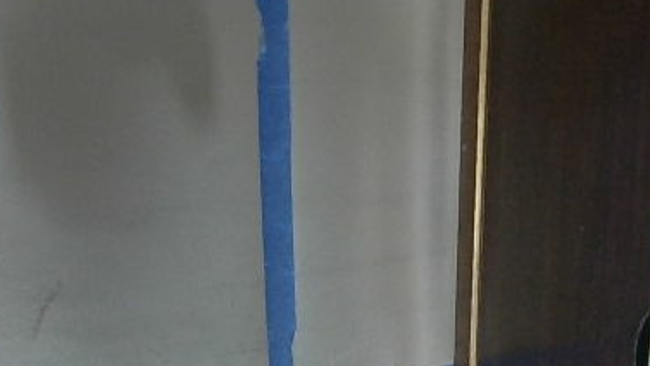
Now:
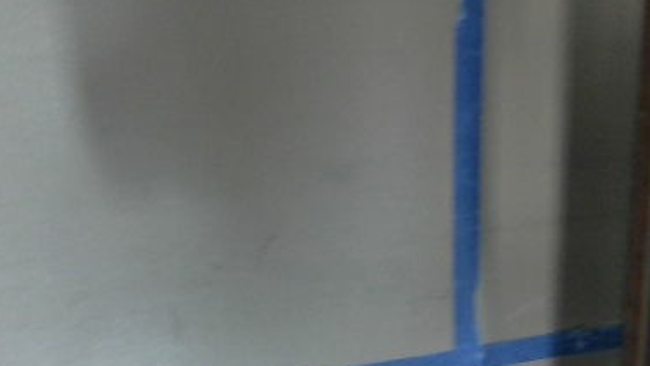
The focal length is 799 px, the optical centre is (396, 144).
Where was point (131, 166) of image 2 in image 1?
out of view
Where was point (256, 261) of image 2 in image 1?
[34, 324]
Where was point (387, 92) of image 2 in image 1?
[181, 133]
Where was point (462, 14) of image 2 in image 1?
[264, 47]
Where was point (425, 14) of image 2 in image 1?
[221, 48]
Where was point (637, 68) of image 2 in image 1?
[458, 100]
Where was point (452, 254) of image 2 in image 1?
[265, 304]
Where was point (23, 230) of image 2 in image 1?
out of view
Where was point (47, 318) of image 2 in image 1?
out of view
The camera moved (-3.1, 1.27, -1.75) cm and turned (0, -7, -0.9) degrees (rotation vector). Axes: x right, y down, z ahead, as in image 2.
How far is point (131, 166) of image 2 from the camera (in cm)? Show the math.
Match in image 1: out of view, so can't triangulate
Depth by eye: about 24.3 cm
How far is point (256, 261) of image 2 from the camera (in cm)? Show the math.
Match in image 1: (34, 324)
Lens distortion: small
With the camera's turn undone = (34, 324) rotated by (0, 7, 0.9) degrees = (143, 311)
Disparity in x = 143 - 256 = -113 px
Pixels from centre = 143 - 396 = -253 px
Depth = (focal length * move right - pixels from centre * move ahead) / disparity = (799 * (-3.1) - (-253) * (-1.75)) / (-113) = (-2476.9 - 442.75) / (-113) = -2919.65 / (-113) = 25.8 cm
